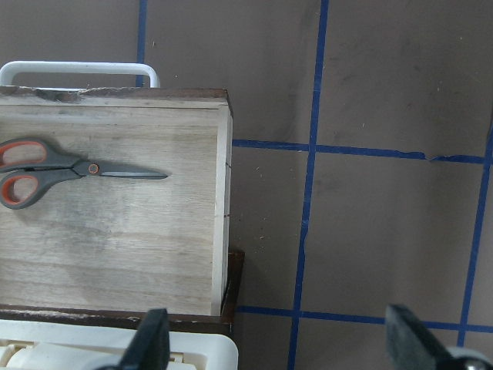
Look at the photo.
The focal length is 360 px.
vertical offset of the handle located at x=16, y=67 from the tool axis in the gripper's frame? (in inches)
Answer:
Up 6.2 in.
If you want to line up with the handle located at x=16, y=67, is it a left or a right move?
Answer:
Left.
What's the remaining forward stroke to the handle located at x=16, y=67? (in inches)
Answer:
About 8.9 in.
